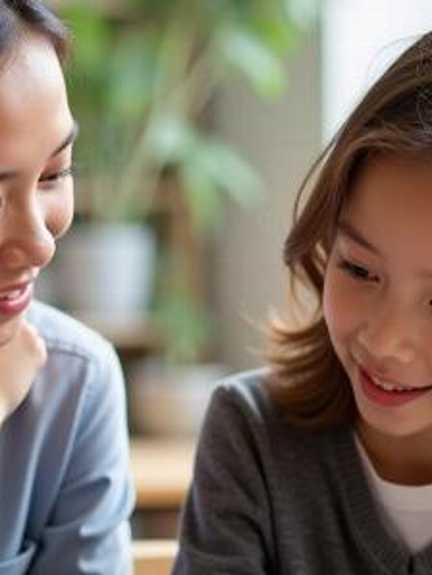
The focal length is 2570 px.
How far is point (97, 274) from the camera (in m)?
3.85
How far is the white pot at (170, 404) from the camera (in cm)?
375.0
